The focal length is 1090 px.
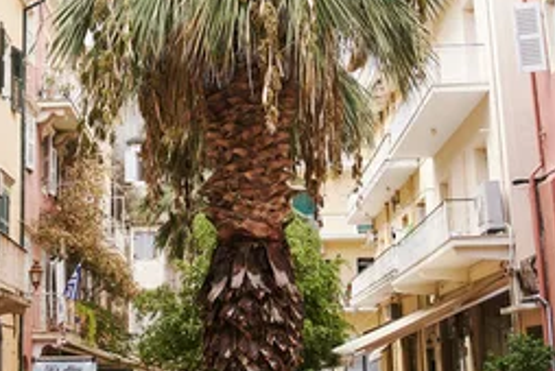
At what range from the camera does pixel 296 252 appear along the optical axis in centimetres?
2078

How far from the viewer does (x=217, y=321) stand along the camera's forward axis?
10.7m

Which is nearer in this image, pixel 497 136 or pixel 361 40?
pixel 361 40

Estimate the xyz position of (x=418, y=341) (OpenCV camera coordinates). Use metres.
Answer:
(4.15, 4.63, 33.36)

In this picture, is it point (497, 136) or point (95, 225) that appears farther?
point (95, 225)

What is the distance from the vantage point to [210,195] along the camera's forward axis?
11.0m

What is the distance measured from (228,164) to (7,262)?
28.5ft

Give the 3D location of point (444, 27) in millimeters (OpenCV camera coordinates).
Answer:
(3785, -3616, 25160)

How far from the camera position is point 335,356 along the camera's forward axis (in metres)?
21.6

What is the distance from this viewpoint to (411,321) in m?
25.2

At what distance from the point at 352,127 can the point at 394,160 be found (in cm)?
1574

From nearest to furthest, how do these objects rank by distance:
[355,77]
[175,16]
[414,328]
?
[175,16] < [355,77] < [414,328]

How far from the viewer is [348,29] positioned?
1113 cm

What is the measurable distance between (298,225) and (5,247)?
235 inches

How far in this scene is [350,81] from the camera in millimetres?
13764

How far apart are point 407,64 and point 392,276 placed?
54.1 feet

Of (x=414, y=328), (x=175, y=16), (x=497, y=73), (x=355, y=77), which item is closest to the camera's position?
(x=175, y=16)

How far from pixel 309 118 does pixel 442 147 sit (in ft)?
53.6

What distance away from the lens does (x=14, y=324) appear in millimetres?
22448

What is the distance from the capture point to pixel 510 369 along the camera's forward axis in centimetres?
1807

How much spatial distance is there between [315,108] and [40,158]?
17.6 metres

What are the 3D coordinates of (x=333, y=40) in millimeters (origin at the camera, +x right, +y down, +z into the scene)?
(551, -1448, 10907)

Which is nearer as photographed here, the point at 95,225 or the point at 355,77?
the point at 355,77
